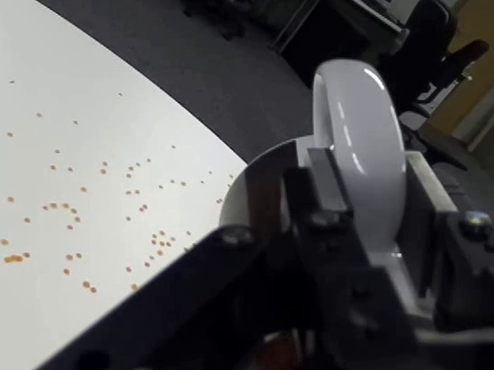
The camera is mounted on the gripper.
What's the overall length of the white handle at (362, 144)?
close to 2.1 inches
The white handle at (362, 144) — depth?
6.1 inches from the camera.
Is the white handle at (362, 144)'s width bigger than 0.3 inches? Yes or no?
yes
